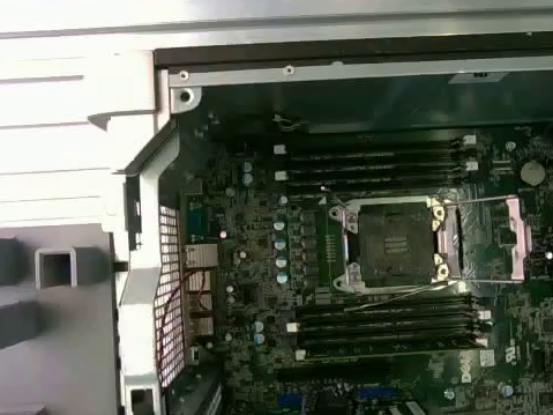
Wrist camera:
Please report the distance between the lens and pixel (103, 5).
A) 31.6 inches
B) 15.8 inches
B

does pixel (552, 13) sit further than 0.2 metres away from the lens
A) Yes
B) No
A

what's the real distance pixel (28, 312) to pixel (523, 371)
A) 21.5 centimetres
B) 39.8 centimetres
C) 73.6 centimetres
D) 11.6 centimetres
B

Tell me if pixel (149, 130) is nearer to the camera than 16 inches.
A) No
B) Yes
B

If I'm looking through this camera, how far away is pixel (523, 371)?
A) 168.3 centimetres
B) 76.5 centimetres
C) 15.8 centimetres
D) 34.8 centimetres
D

